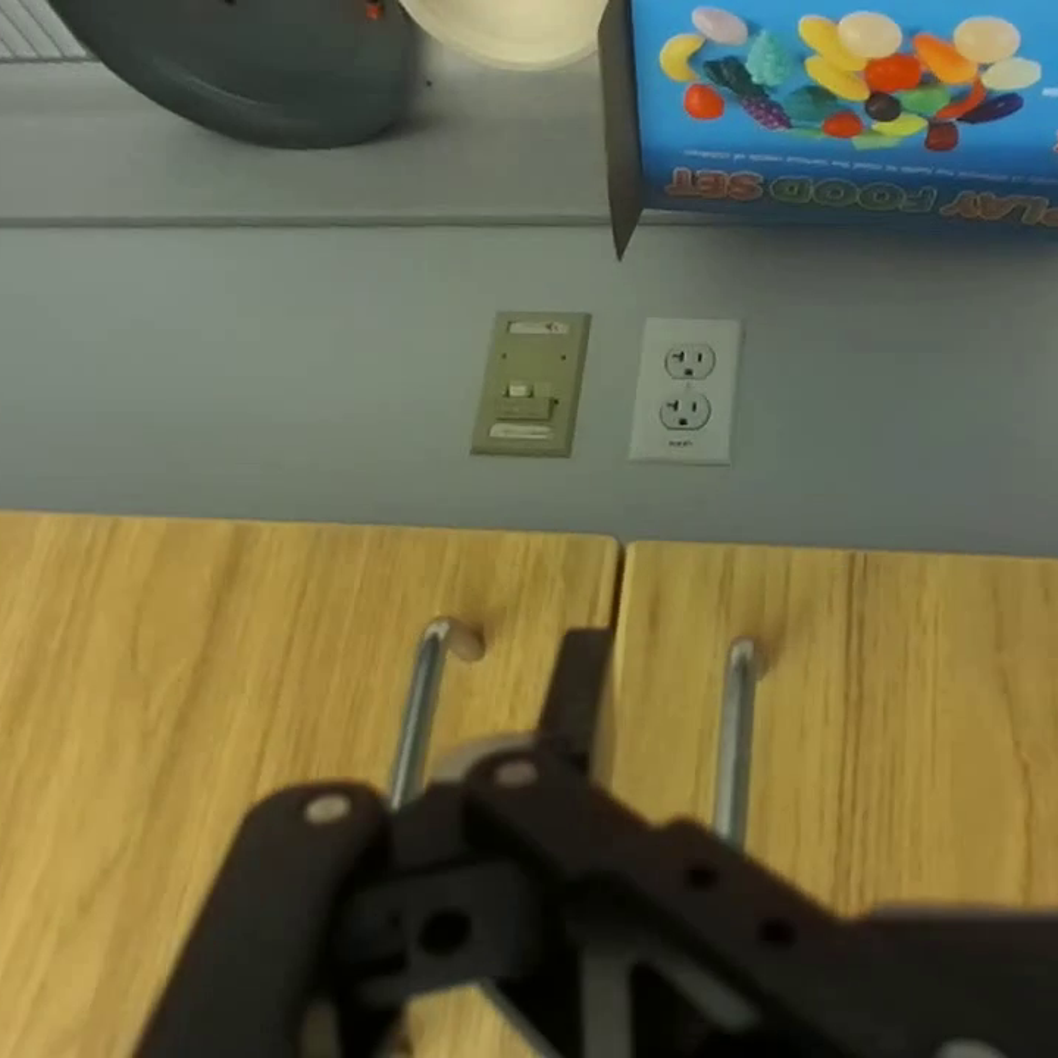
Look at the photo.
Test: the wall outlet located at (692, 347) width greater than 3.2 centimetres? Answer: yes
